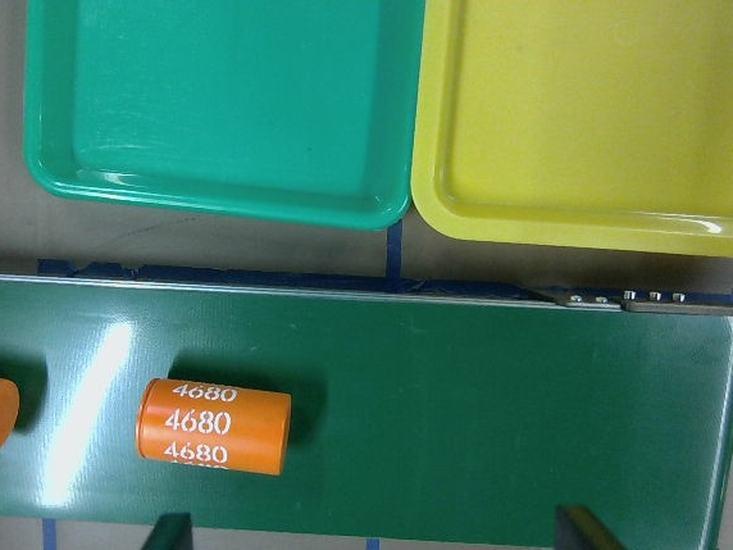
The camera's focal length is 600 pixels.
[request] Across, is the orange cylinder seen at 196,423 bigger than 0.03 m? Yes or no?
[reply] yes
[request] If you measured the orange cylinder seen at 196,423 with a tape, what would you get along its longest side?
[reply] around 0.081 m
